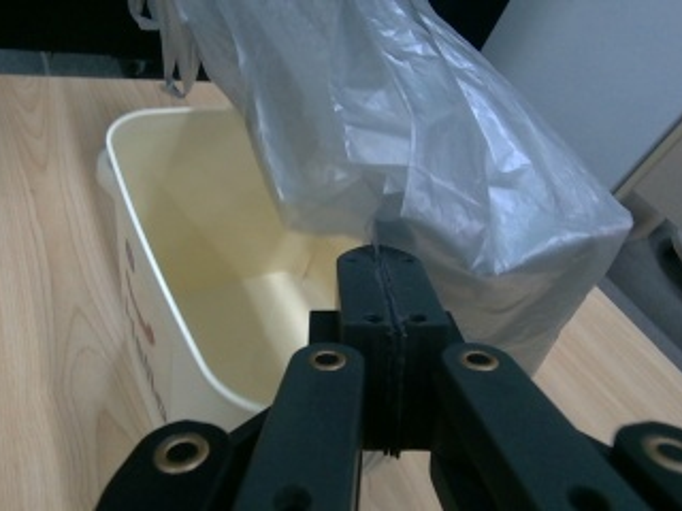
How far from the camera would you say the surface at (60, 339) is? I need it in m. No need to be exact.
0.27 meters
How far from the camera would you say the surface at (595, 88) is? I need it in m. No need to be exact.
1.39 meters
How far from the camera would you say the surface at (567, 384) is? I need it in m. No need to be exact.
0.38 meters
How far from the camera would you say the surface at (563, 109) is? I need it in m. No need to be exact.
1.48 meters
